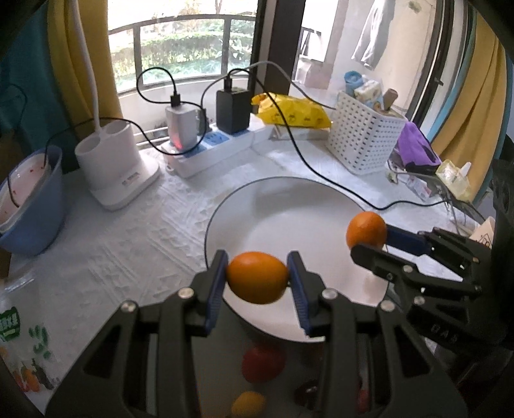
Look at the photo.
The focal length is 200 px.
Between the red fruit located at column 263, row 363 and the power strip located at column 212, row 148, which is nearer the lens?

The red fruit

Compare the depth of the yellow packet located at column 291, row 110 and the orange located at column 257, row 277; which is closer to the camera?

The orange

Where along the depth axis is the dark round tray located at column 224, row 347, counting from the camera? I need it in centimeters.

12.8 cm

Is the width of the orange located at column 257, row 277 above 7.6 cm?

No

